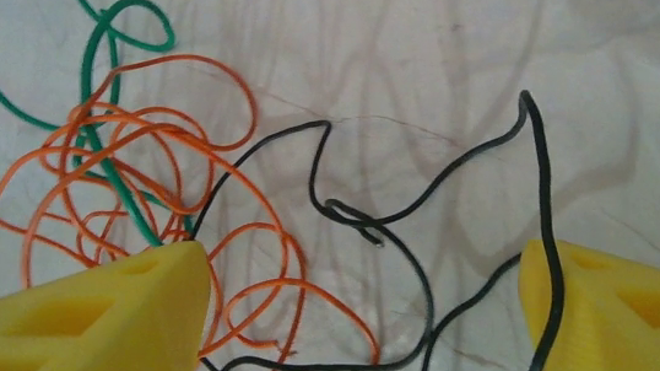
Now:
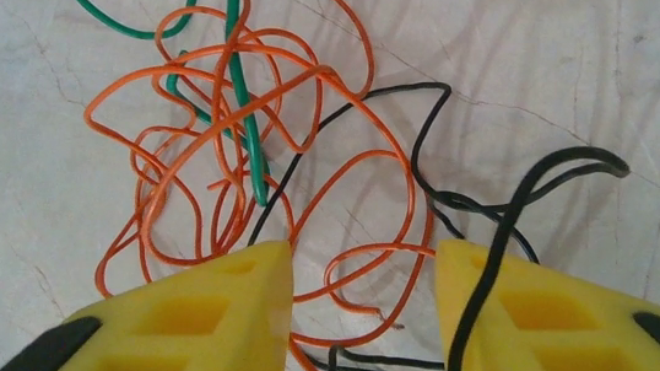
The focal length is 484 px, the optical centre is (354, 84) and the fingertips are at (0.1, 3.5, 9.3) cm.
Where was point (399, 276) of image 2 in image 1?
[290, 307]
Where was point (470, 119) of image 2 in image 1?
[338, 137]
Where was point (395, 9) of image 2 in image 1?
[266, 55]
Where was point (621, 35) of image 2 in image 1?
[441, 28]
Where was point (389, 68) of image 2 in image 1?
[270, 107]
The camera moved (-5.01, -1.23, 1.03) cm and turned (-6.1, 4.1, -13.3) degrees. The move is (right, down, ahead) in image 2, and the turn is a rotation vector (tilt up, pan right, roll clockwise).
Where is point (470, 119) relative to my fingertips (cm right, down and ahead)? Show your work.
In image 1: (338, 137)
Lens distortion: small
With the camera's turn undone = (338, 137) rotated by (6.1, -4.1, 13.3) degrees = (298, 77)
Shift in x = 298 − 470 = -172 px
Pixels from centre = 298 − 354 = -56 px
Depth = (focal length × move right − pixels from centre × move ahead) / shift = (484 × (-5.01) − (-56) × 1.03) / (-172) = (-2424.84 − (-57.68)) / (-172) = -2367.16 / (-172) = 13.8 cm
Right of the camera = (x − centre x) × depth / focal length = (470 − 354) × 13.8 / 484 = 3.3 cm
Down from the camera = (y − centre y) × depth / focal length = (119 − 84) × 13.8 / 484 = 1.0 cm
Offset = (right, down, depth) − fingertips = (3.3, 1.0, 13.8) − (0.1, 3.5, 9.3) = (3.2, -2.5, 4.5) cm
Between the fingers? no
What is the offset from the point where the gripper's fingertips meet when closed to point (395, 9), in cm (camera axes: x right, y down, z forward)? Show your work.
In image 1: (266, 55)
Lens distortion: small
With the camera's turn undone = (266, 55) rotated by (6.1, -4.1, 13.3) degrees = (244, -22)
Shift in x = 244 − 395 = -151 px
Pixels from centre = 244 − 354 = -110 px
Depth = (focal length × move right − pixels from centre × move ahead) / shift = (484 × (-5.01) − (-110) × 1.03) / (-151) = (-2424.84 − (-113.3)) / (-151) = -2311.54 / (-151) = 15.3 cm
Right of the camera = (x − centre x) × depth / focal length = (395 − 354) × 15.3 / 484 = 1.3 cm
Down from the camera = (y − centre y) × depth / focal length = (9 − 84) × 15.3 / 484 = -2.4 cm
Offset = (right, down, depth) − fingertips = (1.3, -2.4, 15.3) − (0.1, 3.5, 9.3) = (1.2, -5.9, 6.0) cm
Between the fingers? no
